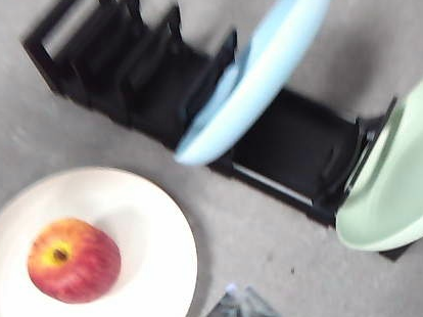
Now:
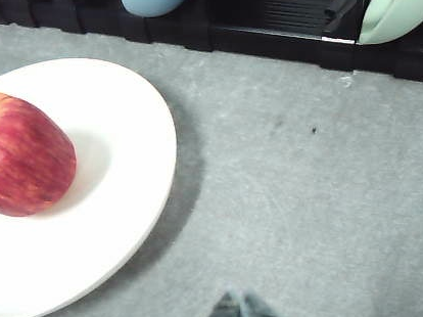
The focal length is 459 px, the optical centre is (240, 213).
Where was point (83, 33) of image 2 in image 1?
[129, 128]
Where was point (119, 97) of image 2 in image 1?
[156, 212]
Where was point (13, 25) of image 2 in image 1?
[69, 100]
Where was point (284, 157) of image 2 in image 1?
[268, 289]
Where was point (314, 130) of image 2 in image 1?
[292, 271]
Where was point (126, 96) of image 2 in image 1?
[162, 214]
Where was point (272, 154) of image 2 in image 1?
[260, 284]
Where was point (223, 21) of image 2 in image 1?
[243, 164]
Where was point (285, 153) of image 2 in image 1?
[269, 285]
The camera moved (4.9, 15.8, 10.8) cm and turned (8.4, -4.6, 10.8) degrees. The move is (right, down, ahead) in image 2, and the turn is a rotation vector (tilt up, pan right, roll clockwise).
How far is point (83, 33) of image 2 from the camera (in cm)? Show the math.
In image 1: (129, 128)
Lens distortion: small
Corrected for the turn = (129, 128) rotated by (-8.4, 4.6, -10.8) degrees = (161, 215)
Shift in y = 215 - 33 = 182 px
Pixels from centre = 215 - 213 = 2 px
Depth = (focal length × move down - pixels from centre × move ahead) / shift = (459 × 15.8 - 2 × 10.8) / 182 = (7252.2 - 21.6) / 182 = 7230.6 / 182 = 39.7 cm
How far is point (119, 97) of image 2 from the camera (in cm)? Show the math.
In image 1: (156, 212)
Lens distortion: small
Corrected for the turn = (156, 212) rotated by (-8.4, 4.6, -10.8) degrees = (200, 291)
Shift in y = 291 - 97 = 194 px
Pixels from centre = 291 - 213 = 78 px
Depth = (focal length × move down - pixels from centre × move ahead) / shift = (459 × 15.8 - 78 × 10.8) / 194 = (7252.2 - 842.4) / 194 = 6409.8 / 194 = 33.0 cm
